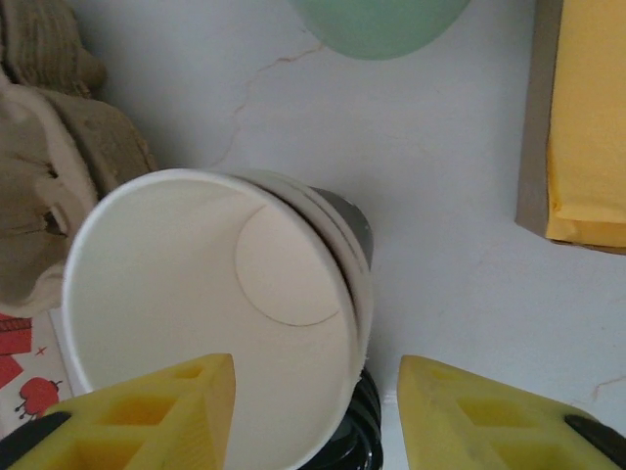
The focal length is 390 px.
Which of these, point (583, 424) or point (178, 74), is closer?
point (583, 424)

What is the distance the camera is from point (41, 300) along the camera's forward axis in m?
0.19

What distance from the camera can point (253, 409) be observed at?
0.13 m

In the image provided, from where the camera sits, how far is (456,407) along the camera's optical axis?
0.07 m

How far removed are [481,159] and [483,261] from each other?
0.186 feet

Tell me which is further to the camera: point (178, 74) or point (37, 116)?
point (178, 74)

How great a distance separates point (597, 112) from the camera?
15.2 cm

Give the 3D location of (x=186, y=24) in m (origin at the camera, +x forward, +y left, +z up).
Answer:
(0.242, 0.079, 0.133)

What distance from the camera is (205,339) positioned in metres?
0.15

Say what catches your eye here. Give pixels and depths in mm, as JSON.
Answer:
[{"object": "brown cardboard cup carrier", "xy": [59, 147], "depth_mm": 174}, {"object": "yellow envelope", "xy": [587, 117], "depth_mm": 152}, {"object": "top cup", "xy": [197, 295], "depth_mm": 156}]

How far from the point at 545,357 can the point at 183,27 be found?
29.4 cm

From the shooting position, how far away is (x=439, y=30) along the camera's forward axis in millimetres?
196

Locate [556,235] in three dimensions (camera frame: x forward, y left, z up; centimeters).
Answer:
(15.2, -9.8, 0.0)

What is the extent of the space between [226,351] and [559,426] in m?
0.12

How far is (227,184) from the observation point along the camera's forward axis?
95 millimetres

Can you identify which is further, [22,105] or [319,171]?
[319,171]

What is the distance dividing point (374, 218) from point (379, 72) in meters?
0.08

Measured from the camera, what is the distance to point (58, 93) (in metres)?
0.19
